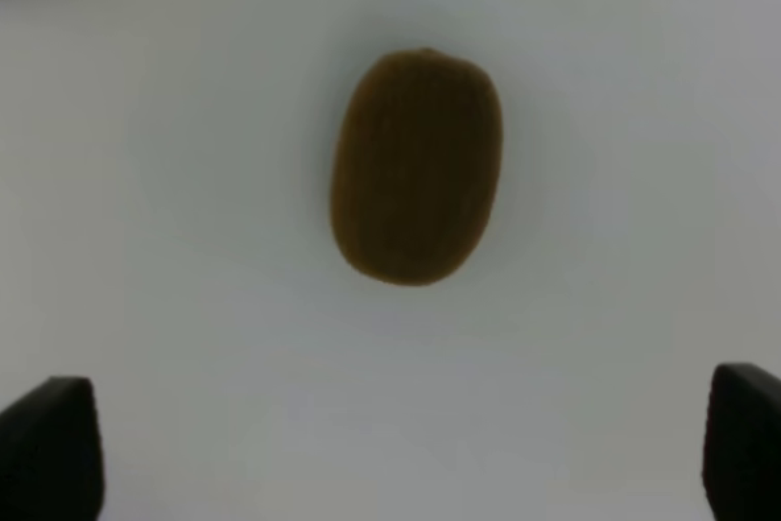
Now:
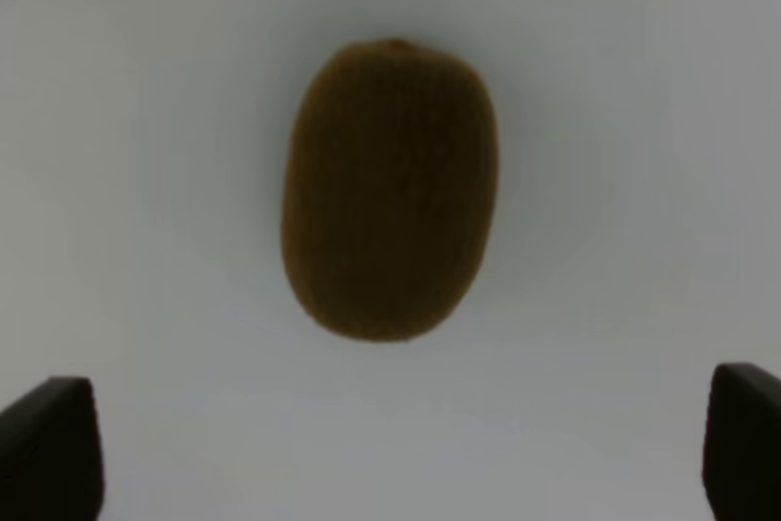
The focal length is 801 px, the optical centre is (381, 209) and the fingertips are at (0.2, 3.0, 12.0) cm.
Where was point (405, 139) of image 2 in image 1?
[438, 117]
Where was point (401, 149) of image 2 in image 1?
[435, 125]
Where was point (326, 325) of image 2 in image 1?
[364, 270]
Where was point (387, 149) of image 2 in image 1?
[423, 125]
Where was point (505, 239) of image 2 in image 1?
[502, 217]
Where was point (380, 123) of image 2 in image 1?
[419, 105]
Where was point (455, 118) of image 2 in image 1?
[476, 102]
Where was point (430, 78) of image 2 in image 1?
[457, 72]
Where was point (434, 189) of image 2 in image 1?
[458, 157]
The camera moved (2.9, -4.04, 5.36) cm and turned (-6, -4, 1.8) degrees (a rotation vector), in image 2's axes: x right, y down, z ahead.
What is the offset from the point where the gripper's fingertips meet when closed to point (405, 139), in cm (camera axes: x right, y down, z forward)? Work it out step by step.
Match in image 1: (438, 117)
Lens distortion: small
With the camera's turn undone = (438, 117) rotated by (6, 4, -1.8) degrees = (492, 27)
Disparity in y = 27 - 139 = -112 px
Pixels from centre = 27 - 209 = -182 px
Depth = (focal length * move down - pixels from centre * move ahead) / disparity = (801 * (-4.04) - (-182) * 5.36) / (-112) = (-3236.04 - (-975.52)) / (-112) = -2260.52 / (-112) = 20.2 cm
Right of the camera = (x - centre x) * depth / focal length = (405 - 381) * 20.2 / 801 = 0.6 cm
Down from the camera = (y - centre y) * depth / focal length = (139 - 209) * 20.2 / 801 = -1.8 cm
From the fingertips = (right, down, depth) - fingertips = (0.6, -1.8, 20.2) - (0.2, 3.0, 12.0) = (0.4, -4.8, 8.2) cm
Between the fingers? no
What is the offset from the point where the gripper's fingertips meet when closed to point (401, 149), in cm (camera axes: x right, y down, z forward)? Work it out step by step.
Match in image 1: (435, 125)
Lens distortion: small
With the camera's turn undone = (435, 125) rotated by (6, 4, -1.8) degrees = (489, 35)
Disparity in y = 35 - 149 = -114 px
Pixels from centre = 35 - 209 = -174 px
Depth = (focal length * move down - pixels from centre * move ahead) / disparity = (801 * (-4.04) - (-174) * 5.36) / (-114) = (-3236.04 - (-932.64)) / (-114) = -2303.4 / (-114) = 20.2 cm
Right of the camera = (x - centre x) * depth / focal length = (401 - 381) * 20.2 / 801 = 0.5 cm
Down from the camera = (y - centre y) * depth / focal length = (149 - 209) * 20.2 / 801 = -1.5 cm
From the fingertips = (right, down, depth) - fingertips = (0.5, -1.5, 20.2) - (0.2, 3.0, 12.0) = (0.3, -4.5, 8.2) cm
Between the fingers? no
